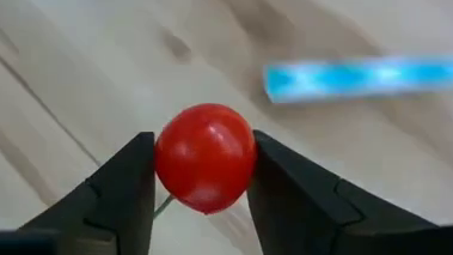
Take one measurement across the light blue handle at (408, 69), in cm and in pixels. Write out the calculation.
Real span ≈ 1.6 cm
Endpoints: (407, 56), (410, 91)
Apparent span = sqrt((410 - 407)^2 + (91 - 56)^2) = 35 px
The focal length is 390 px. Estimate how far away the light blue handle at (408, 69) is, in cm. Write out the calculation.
Depth = focal length * real span / apparent span = 390 * 1.6 / 35 = 17.8 cm
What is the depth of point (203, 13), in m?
0.209
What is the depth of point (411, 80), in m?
0.171
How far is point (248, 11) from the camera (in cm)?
20.2
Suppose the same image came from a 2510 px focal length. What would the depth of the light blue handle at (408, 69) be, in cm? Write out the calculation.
Depth = focal length * real span / apparent span = 2510 * 1.6 / 35 = 114.7 cm
